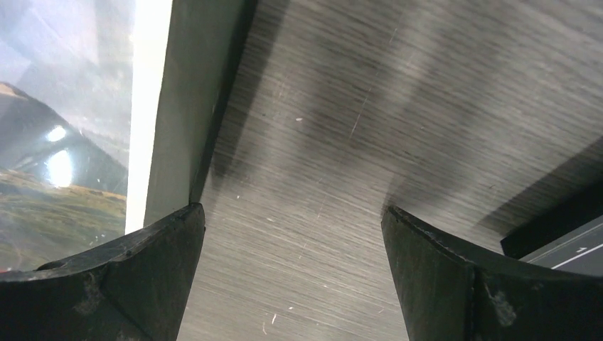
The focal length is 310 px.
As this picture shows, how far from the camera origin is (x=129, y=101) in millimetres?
124

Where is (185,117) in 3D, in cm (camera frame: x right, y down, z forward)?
(-4.5, -2.3, 12.3)

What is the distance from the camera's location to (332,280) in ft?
0.630

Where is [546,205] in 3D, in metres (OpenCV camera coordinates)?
(0.107, 0.013, 0.131)

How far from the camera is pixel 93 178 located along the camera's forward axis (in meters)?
0.161

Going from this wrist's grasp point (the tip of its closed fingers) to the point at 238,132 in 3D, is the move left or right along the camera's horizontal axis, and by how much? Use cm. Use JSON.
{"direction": "left", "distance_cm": 2.3}

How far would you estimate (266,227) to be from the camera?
0.171 meters

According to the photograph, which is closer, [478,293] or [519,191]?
[478,293]

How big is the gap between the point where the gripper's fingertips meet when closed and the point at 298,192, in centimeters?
1.0

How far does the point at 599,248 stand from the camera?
0.116m

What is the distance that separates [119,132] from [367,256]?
140 mm

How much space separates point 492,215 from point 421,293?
64 millimetres

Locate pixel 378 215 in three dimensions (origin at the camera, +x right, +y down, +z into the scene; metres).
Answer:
(0.040, 0.020, 0.152)

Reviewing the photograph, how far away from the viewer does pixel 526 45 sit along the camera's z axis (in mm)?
96

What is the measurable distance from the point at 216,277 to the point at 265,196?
9.2 centimetres

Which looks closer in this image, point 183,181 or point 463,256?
point 463,256

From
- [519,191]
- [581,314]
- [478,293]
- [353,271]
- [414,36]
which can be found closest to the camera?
[581,314]

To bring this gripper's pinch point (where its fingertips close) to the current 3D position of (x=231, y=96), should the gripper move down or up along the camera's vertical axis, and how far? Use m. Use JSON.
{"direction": "up", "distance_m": 0.050}

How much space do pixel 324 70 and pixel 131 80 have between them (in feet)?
0.242

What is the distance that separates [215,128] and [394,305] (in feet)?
0.514

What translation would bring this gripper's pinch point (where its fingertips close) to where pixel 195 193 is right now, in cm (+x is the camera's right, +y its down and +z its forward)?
(-5.0, -0.8, 1.1)

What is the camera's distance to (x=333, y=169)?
139mm

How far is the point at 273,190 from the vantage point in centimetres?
15.3

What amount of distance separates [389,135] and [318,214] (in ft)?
0.186

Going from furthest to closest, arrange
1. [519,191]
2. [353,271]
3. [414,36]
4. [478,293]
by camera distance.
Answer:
1. [353,271]
2. [519,191]
3. [414,36]
4. [478,293]

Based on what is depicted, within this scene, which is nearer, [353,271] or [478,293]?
[478,293]

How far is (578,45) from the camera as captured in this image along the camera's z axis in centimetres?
9.4
